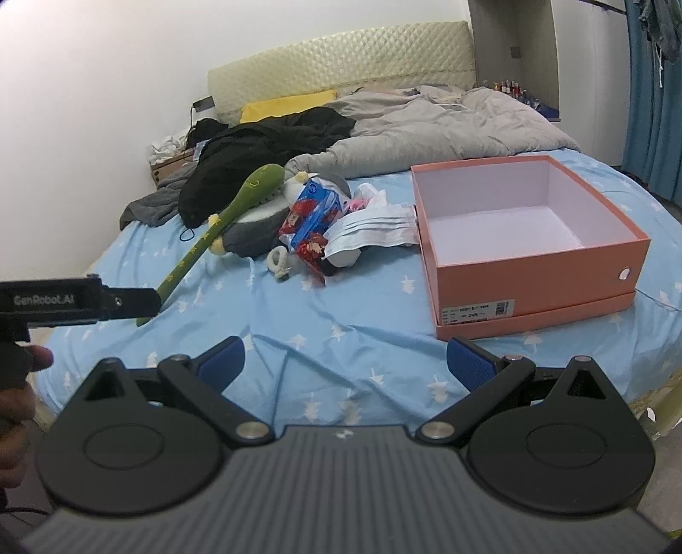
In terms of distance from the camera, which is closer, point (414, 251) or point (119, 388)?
point (119, 388)

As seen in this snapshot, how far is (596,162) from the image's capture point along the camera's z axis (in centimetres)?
71.8

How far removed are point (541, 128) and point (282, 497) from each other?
1.257 metres

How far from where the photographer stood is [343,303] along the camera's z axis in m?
0.485

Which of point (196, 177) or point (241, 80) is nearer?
point (196, 177)

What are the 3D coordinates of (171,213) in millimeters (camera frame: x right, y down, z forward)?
(-606, -174, 972)

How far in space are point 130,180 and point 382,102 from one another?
1.571 meters

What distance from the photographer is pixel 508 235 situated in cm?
54.0

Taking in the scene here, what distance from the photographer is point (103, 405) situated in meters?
0.052

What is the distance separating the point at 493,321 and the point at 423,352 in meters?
0.096

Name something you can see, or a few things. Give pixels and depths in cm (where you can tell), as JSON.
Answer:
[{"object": "white fluffy ring", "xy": [276, 257]}, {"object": "empty orange box", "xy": [537, 277], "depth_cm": 31.2}, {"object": "grey plush toy", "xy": [252, 230], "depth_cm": 60.5}, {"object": "blue snack bag", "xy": [316, 209], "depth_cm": 60.8}, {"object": "long green plush stick", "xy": [221, 226], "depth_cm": 59.9}]

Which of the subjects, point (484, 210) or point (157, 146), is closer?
point (484, 210)

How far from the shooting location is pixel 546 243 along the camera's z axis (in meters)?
0.493

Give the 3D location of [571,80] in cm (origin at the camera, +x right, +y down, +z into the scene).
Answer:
(139.8, -114.1, 134.8)

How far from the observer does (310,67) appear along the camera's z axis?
1793 millimetres

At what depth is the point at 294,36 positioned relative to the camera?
5.659 ft

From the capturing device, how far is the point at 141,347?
1.544ft

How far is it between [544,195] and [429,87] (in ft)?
3.590
